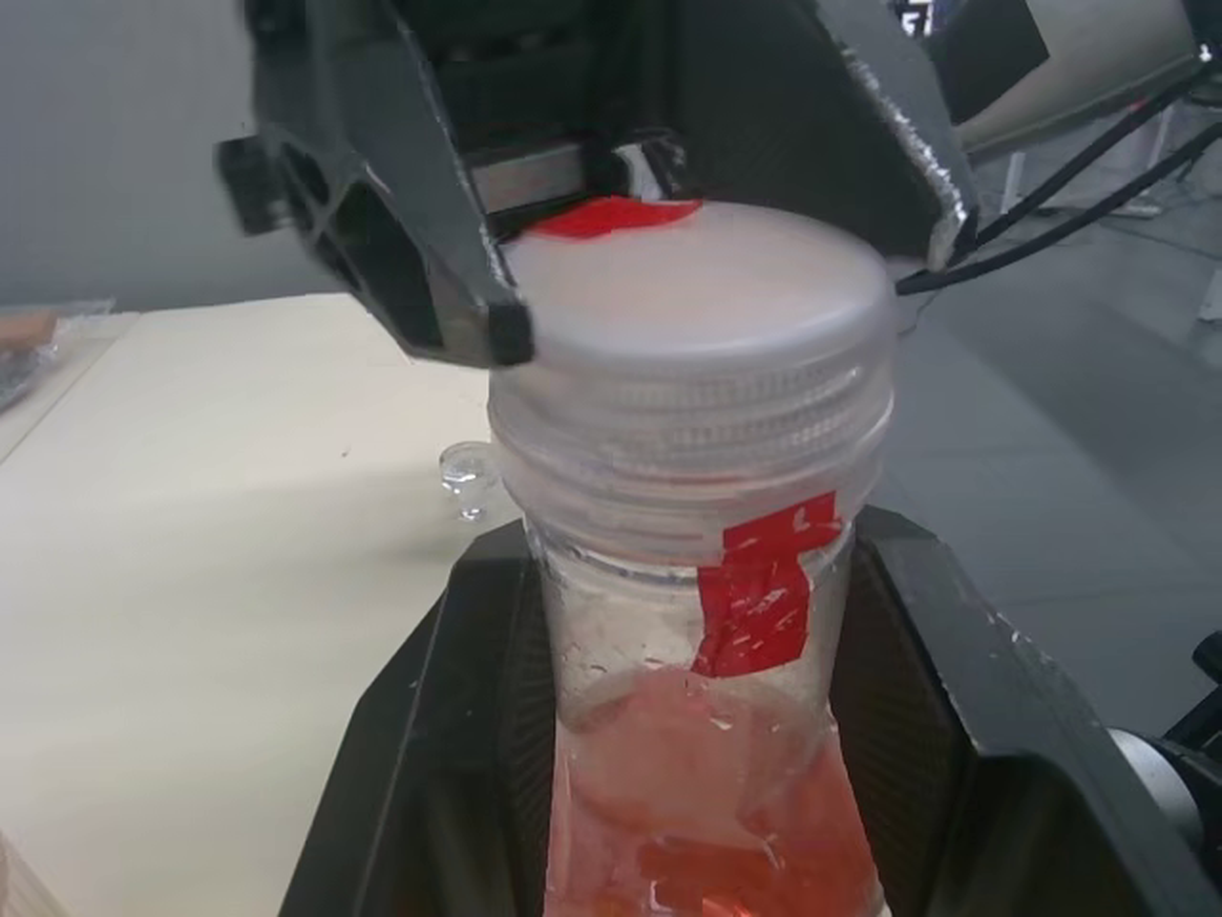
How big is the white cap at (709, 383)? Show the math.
True span ≈ 3.3 cm
Endpoints: (495, 374), (889, 391)
Span in pixels = √((889 − 495)² + (391 − 374)²) = 394 px
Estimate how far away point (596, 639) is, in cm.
7.2
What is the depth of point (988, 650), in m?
0.061
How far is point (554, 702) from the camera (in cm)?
7.7
